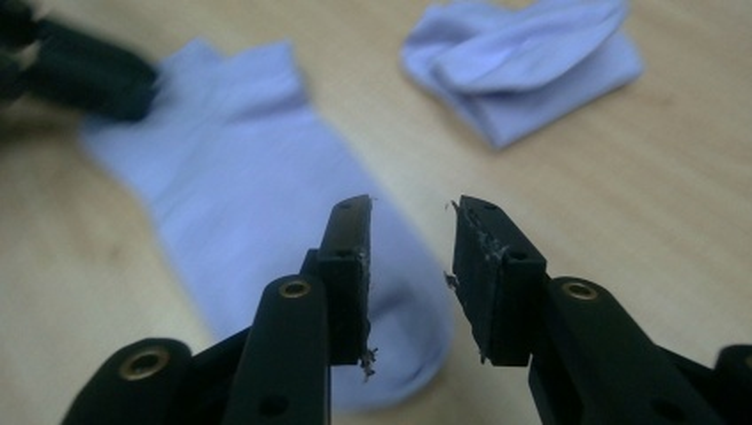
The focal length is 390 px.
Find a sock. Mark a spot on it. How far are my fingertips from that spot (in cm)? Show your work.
Where the fingertips would meet: pixel (405, 234), depth ~ 11.2 cm
Sock: pixel (238, 170), depth ~ 15.9 cm
Forward = object depth - fingertip depth = 15.9 - 11.2 = 4.7 cm
Right of the fingertips ~ -6.5 cm
Down from the fingertips ~ -2.4 cm
Distance = sqrt(forward**2 + right**2 + down**2) = sqrt(4.7**2 + (-6.5)**2 + (-2.4)**2) = 8.4 cm
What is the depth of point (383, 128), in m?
0.173
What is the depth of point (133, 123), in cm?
17.0
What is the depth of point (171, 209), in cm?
15.2
